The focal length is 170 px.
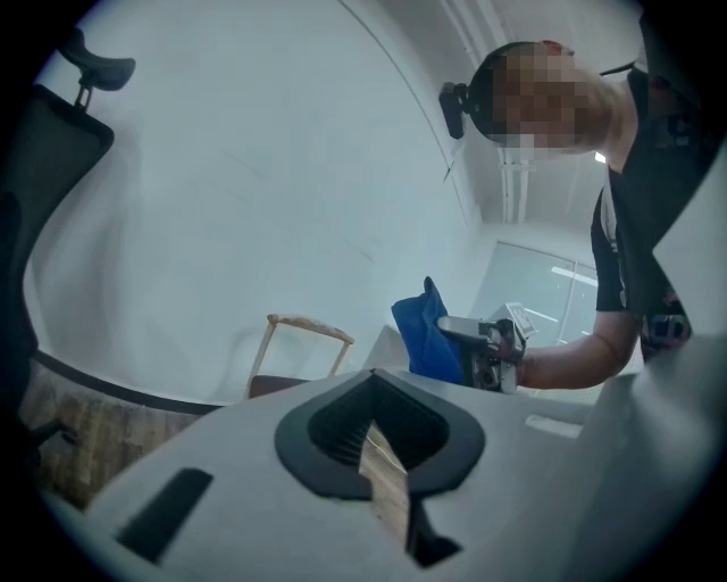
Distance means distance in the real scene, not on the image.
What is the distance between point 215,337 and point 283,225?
531 mm

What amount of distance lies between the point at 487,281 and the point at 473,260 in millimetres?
371

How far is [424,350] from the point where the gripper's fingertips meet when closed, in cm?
11.7

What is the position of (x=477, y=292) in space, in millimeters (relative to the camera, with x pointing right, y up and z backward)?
(1445, -40, -2019)

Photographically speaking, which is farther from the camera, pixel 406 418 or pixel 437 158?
pixel 437 158

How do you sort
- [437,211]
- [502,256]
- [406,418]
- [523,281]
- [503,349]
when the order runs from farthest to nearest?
[502,256], [523,281], [437,211], [503,349], [406,418]

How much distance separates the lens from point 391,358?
4.955 feet

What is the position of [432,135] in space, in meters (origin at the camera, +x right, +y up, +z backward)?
(0.486, 1.153, -0.981)

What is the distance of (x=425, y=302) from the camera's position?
227 millimetres

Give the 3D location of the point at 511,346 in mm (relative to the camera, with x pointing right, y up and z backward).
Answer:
(222, -87, -211)

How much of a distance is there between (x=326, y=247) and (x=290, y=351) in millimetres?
557

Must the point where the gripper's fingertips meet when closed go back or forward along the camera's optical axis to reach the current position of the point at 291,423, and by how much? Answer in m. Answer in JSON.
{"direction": "back", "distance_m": 0.055}

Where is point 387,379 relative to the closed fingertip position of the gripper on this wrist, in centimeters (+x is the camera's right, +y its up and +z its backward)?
(0.4, 0.0, 1.6)

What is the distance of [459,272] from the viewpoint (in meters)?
1.995

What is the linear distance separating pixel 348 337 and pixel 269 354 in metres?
0.393

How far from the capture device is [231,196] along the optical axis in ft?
1.486

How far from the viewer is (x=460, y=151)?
129.5 centimetres

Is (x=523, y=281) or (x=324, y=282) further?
(x=523, y=281)

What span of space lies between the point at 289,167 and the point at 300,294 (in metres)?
0.539

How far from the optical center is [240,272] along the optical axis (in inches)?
22.03

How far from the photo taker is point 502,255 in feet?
6.351

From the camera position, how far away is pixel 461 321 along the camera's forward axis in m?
0.221

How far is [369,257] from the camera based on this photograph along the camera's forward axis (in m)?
0.971

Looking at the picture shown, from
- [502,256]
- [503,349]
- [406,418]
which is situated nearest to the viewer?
[406,418]

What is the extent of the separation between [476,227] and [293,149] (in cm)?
238.3

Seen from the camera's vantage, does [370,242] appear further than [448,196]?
No

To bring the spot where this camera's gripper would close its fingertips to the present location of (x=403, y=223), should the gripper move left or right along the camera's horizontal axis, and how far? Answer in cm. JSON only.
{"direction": "right", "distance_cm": 23.3}
